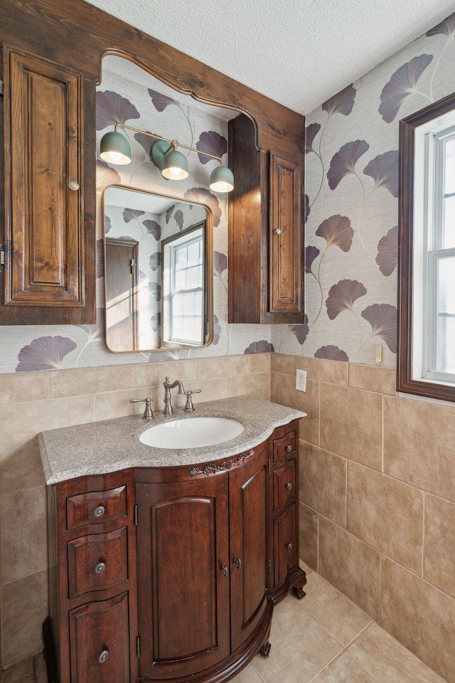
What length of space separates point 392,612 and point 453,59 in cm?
229

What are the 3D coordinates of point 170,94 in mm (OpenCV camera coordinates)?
(-287, -1234, 1723)

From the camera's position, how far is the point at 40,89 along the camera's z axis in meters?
1.16

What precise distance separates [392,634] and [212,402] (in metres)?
1.33

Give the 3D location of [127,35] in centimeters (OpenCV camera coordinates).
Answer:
(-39, -119, 133)

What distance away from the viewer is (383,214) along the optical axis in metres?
1.55

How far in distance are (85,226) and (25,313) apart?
1.22 feet

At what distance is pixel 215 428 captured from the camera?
1.67 meters

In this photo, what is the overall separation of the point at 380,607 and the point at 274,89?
2525 millimetres

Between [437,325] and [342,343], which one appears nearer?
[437,325]

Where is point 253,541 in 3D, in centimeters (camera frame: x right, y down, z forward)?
(11, 83, 142)

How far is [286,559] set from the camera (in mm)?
1715

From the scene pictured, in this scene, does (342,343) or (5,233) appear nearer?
(5,233)

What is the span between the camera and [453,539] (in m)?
1.33

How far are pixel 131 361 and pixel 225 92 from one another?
4.38 ft

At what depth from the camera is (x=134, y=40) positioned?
1353 millimetres

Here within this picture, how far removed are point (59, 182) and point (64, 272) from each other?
307 mm

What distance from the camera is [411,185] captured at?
1.42 metres

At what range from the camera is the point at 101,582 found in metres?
1.13

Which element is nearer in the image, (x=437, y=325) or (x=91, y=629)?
(x=91, y=629)

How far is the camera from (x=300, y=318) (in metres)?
1.93

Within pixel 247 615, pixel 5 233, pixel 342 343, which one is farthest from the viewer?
pixel 342 343

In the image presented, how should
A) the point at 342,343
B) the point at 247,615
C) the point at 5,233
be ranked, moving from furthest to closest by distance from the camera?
the point at 342,343 > the point at 247,615 > the point at 5,233
